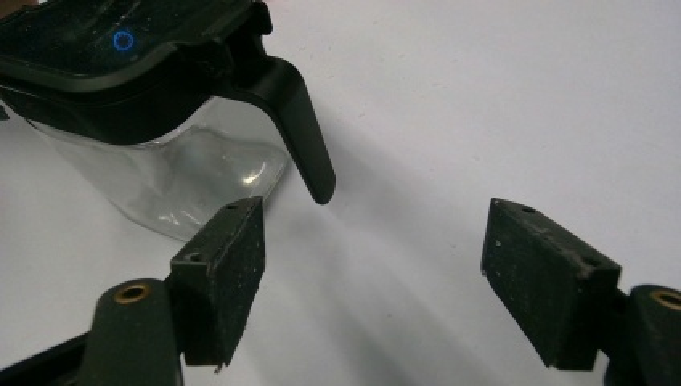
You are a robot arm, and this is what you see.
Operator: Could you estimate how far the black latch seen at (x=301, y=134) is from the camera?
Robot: around 4.7 inches
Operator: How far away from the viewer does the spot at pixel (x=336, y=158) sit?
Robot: around 7.2 inches
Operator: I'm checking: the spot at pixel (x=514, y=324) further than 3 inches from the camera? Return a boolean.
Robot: true
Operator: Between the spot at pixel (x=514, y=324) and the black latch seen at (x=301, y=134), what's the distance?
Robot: around 4.0 inches
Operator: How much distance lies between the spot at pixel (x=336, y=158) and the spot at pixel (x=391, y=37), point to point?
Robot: around 4.8 inches
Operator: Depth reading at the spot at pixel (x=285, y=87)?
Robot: around 4.3 inches
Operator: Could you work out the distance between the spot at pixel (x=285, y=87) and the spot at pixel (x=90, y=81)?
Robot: around 2.0 inches
